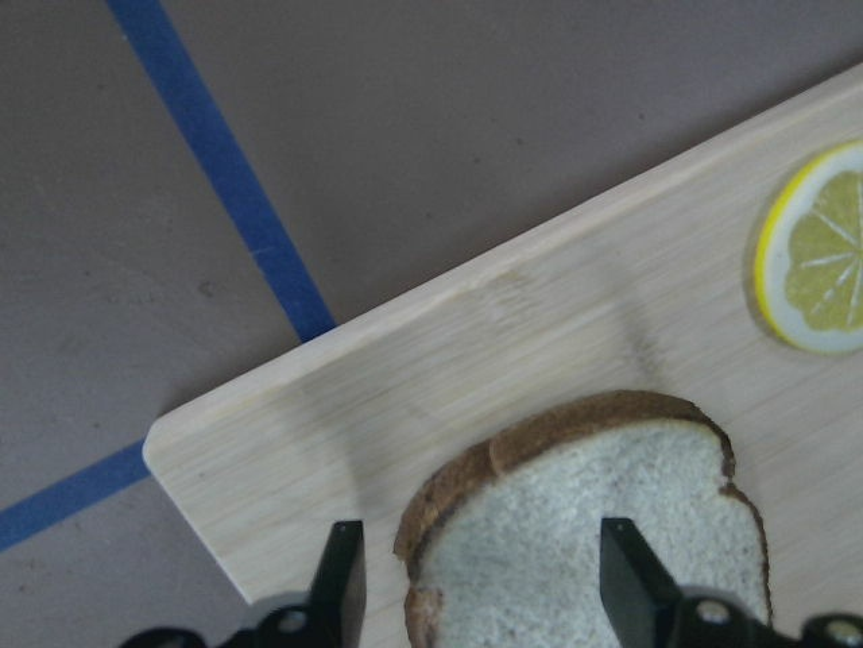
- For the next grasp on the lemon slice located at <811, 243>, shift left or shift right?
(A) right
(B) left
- A
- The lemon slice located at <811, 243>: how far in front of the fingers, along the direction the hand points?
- 1.2 centimeters
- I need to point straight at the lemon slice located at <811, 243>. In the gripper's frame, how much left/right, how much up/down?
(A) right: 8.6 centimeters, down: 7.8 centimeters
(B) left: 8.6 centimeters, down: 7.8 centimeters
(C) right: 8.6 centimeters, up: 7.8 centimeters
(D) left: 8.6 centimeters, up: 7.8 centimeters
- C
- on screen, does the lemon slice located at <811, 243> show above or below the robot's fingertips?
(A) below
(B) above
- B
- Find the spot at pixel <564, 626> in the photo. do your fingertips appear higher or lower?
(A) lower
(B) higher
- B
